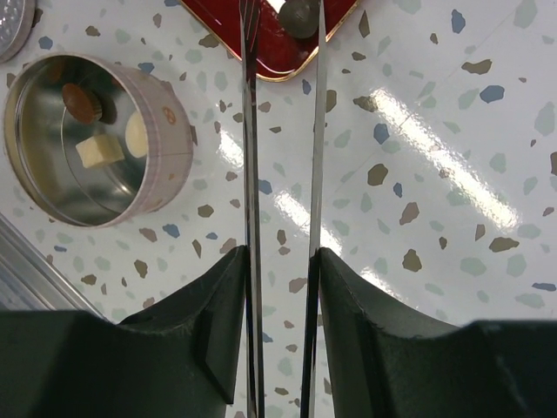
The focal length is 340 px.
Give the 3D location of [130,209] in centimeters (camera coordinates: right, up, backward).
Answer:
(-11.8, 0.4, -26.2)

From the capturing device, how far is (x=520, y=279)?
267 millimetres

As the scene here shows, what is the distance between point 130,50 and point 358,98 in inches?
8.08

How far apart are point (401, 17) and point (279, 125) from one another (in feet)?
0.39

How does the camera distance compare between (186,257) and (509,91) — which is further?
(186,257)

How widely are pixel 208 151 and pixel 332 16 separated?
14.8cm

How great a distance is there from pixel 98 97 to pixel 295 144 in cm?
18.7

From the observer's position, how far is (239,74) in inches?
11.21

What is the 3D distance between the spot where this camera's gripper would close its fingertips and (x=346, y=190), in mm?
149

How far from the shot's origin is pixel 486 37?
0.24 metres

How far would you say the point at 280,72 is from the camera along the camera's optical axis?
271 millimetres

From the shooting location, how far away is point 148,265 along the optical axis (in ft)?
1.13

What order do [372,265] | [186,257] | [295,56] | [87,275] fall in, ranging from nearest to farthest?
[295,56] < [372,265] < [186,257] < [87,275]

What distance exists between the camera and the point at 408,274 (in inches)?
11.27

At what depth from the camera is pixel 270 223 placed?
30.5 cm

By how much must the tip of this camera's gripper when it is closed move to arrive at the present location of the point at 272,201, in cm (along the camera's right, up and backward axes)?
(-1.0, 2.9, -15.1)

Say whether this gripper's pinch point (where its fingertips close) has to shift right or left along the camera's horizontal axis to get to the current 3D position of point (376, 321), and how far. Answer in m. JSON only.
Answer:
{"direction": "right", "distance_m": 0.020}

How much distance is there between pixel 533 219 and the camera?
256 mm

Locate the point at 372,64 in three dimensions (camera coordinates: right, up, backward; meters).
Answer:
(0.067, 0.114, -0.260)

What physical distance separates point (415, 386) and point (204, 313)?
1.87 inches

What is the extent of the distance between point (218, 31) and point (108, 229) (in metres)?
0.22

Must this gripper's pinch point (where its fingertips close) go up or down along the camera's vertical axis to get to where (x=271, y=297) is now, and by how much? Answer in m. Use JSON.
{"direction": "down", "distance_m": 0.060}

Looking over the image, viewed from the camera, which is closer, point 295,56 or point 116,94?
point 295,56

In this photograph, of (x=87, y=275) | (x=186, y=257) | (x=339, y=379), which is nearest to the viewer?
(x=339, y=379)

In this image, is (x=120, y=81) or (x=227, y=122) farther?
(x=227, y=122)

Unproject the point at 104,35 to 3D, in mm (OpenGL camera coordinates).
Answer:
(-163, 161, -305)

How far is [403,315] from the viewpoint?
0.249 feet
